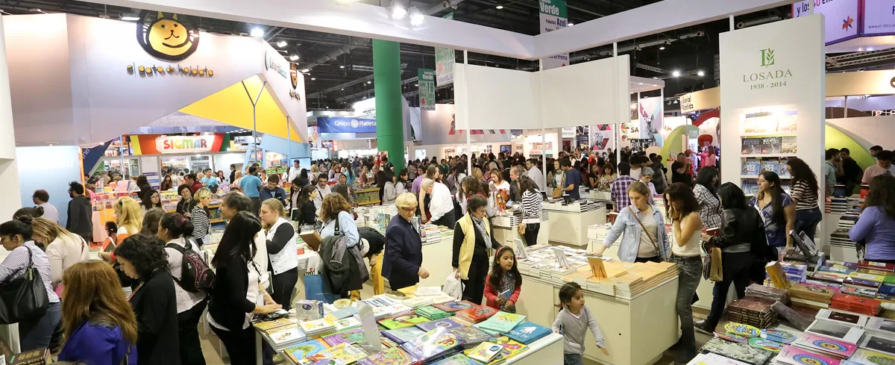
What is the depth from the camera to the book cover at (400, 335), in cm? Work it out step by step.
Edge pixels: (384, 336), (425, 332)
Real span across the view: about 22.4 cm
Span in pixels = sqrt((425 - 384)^2 + (336 - 332)^2) = 41 px
Focal length: about 490 px
Depth = focal length * real span / span in pixels = 490 * 22.4 / 41 = 267.7 cm
